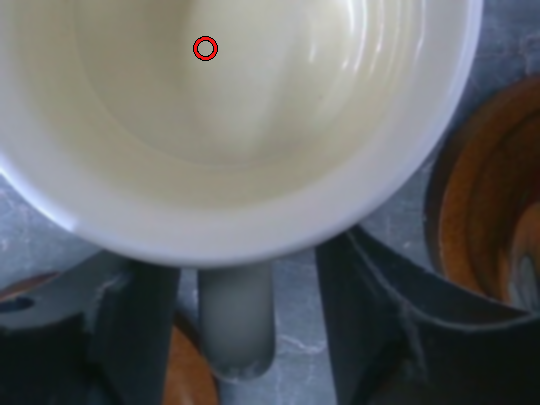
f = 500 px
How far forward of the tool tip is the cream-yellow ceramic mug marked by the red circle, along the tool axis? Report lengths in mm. 19
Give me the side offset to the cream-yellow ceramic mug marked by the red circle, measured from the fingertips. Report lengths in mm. left: 11
